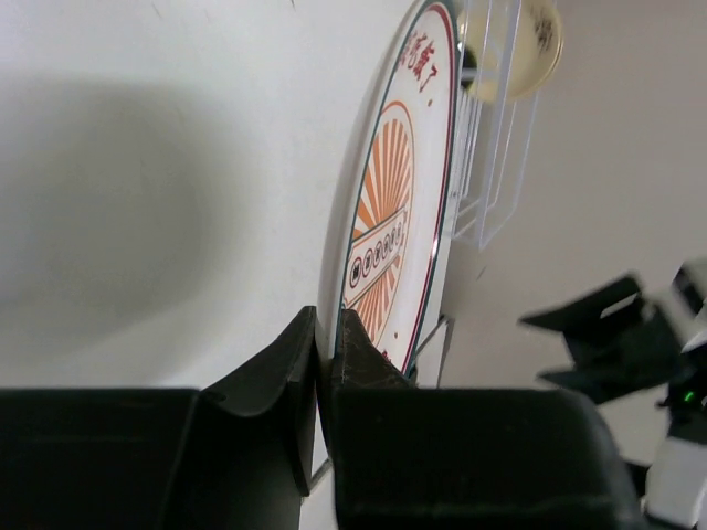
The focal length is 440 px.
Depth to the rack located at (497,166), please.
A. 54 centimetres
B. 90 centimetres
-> B.
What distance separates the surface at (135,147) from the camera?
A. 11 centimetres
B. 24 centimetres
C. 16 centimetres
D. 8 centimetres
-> B.
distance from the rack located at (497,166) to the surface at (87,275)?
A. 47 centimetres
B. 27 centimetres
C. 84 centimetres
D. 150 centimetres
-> C.
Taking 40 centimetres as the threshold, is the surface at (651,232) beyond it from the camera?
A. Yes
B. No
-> A.
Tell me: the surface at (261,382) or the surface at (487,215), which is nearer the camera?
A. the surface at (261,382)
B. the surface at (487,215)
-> A.
